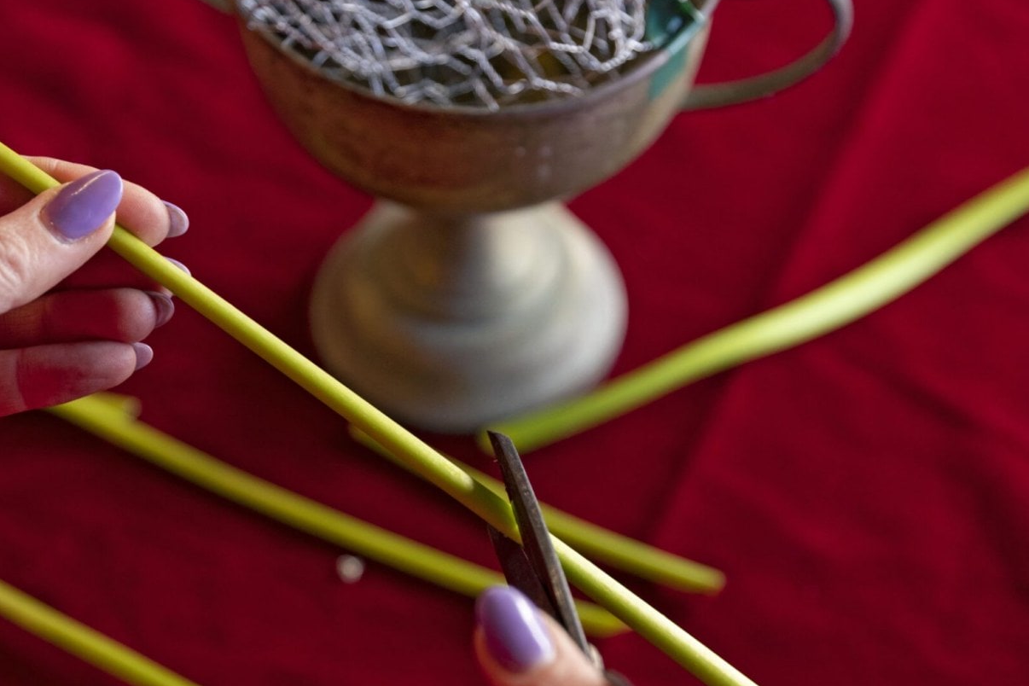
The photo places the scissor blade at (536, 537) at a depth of 424 mm.
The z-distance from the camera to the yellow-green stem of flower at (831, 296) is 590 mm.
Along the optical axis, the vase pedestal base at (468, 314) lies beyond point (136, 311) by 85 mm.
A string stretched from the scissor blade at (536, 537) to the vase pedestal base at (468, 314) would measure 165 mm.
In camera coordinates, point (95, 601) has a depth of 558 mm.
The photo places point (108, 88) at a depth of 638 mm.
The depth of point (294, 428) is 586 mm.
